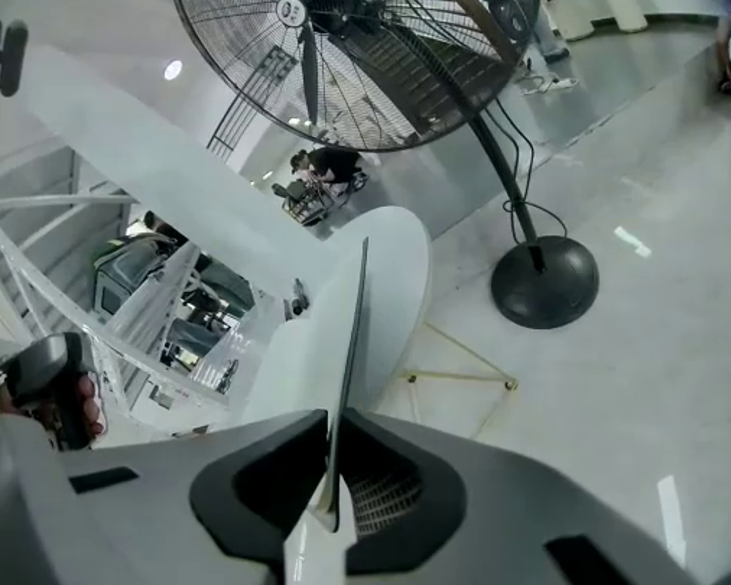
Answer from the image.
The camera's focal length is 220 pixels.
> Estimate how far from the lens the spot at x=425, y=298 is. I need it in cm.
18.5 cm.
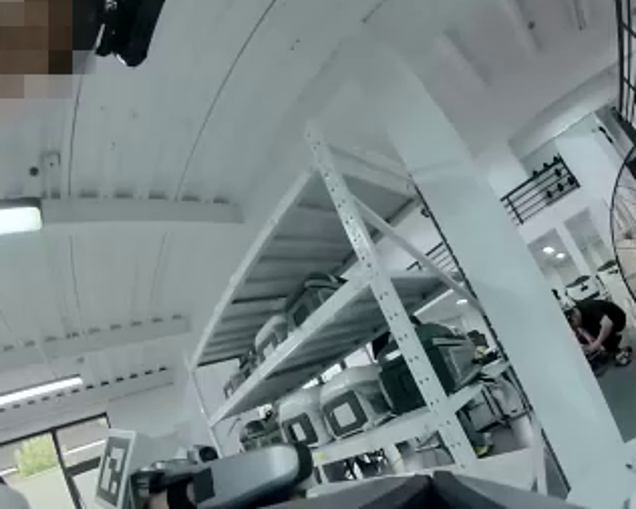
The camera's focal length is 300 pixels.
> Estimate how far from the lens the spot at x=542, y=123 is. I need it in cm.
485.7 cm.
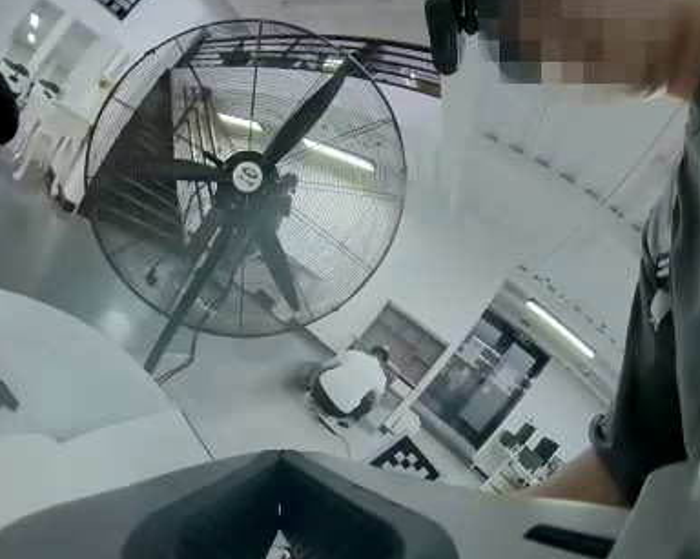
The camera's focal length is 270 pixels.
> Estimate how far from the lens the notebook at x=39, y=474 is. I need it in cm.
9.9 cm.
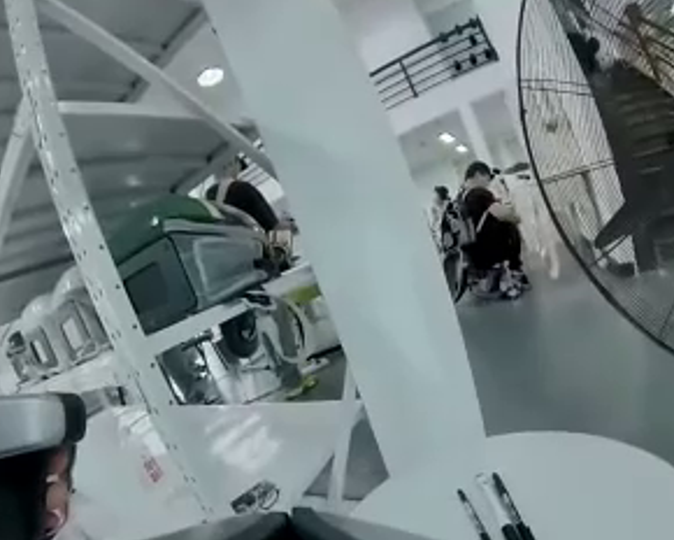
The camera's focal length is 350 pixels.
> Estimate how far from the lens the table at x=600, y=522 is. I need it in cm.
29.6 cm.
